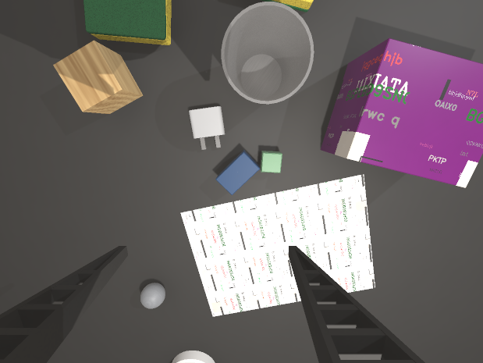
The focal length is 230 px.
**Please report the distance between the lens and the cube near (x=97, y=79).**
About 27.4 cm from the camera.

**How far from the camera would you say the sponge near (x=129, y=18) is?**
About 28.7 cm from the camera.

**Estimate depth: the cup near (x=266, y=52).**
30.6 cm, roughly.

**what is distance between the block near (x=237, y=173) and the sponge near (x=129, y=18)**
About 23.5 cm, straight-line.

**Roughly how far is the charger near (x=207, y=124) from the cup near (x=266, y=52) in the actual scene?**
Around 12.5 cm.

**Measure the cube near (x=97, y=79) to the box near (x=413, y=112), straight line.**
Just about 35.7 cm.

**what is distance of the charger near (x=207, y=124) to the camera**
32.6 cm or so.

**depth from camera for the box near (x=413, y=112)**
It's roughly 23.9 cm from the lens.

